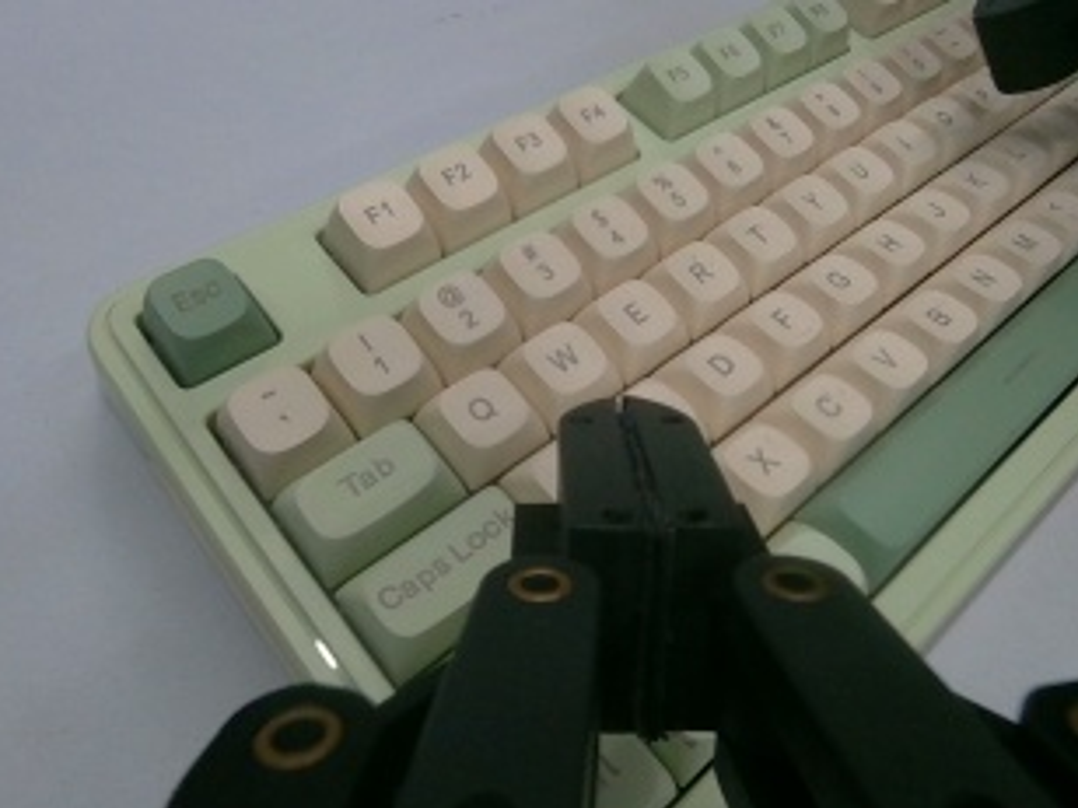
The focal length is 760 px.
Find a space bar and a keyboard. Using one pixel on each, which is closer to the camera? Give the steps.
Space bar: pixel (880, 505), depth ~ 13.3 cm
Keyboard: pixel (789, 236), depth ~ 16.6 cm
Depths: 13.3 < 16.6
Answer: space bar
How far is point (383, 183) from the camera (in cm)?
15.2
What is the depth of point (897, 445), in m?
0.14
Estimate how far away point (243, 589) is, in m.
0.12
